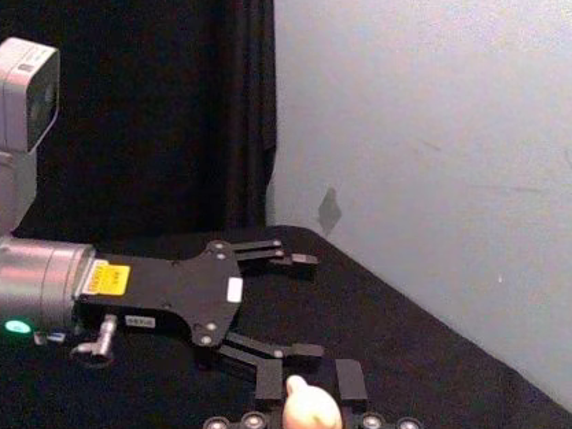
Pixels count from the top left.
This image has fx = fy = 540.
the depth at the point at (x=456, y=3)?
1: 35.3 inches 2: 20.8 inches
Answer: 2
From the camera, how far is the point at (x=388, y=315)?
1: 11.6 inches 2: 23.4 inches
Answer: 2
Do you think the point at (x=366, y=91) or the point at (x=307, y=420) is closer to the camera?
1: the point at (x=366, y=91) 2: the point at (x=307, y=420)
Answer: 2
which is deeper the point at (x=380, y=380) or the point at (x=194, y=26)
1: the point at (x=194, y=26) 2: the point at (x=380, y=380)
Answer: 1
Tell me if the point at (x=401, y=236) is nearer to the camera than 56 inches.
1: Yes 2: No
Answer: 1
Compute the norm of the vector from the point at (x=388, y=315) to the point at (x=380, y=380).
1: 7.0 inches 2: 3.1 inches 3: 10.5 inches 4: 4.7 inches
Answer: 4
